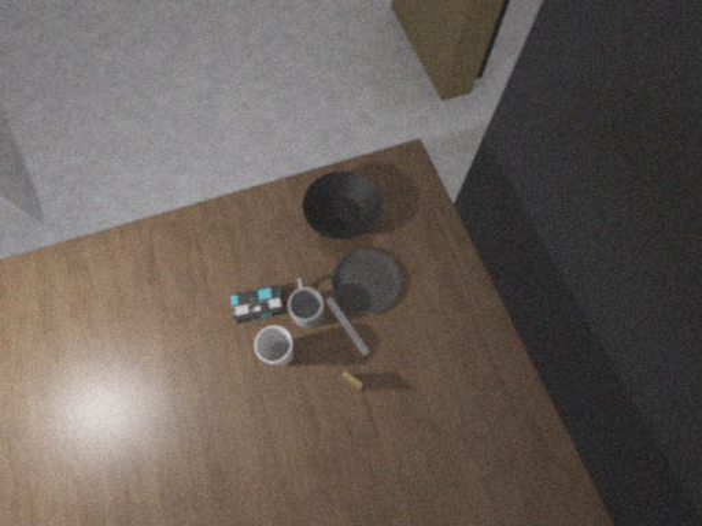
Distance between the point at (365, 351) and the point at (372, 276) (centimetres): 18.0
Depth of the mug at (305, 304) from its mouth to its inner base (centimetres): 6.3
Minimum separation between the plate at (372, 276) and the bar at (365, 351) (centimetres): 1.1
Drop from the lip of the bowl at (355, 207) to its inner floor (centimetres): 4.8
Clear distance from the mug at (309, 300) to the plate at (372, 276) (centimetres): 3.6
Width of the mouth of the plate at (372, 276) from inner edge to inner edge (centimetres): 15.4
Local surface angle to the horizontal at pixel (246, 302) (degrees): 0
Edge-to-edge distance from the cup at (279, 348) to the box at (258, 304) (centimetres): 6.0
